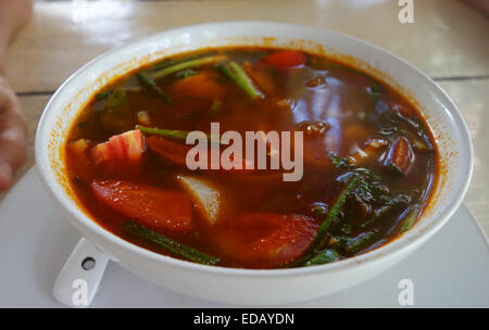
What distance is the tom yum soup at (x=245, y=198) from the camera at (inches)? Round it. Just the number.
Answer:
13
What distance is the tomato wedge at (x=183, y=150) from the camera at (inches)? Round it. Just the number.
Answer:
13
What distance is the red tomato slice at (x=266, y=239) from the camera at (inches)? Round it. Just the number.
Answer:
12
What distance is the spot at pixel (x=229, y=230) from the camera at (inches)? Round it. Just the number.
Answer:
12
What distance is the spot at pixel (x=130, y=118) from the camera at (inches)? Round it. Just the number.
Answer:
14
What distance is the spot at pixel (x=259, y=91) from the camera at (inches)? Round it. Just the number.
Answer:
15
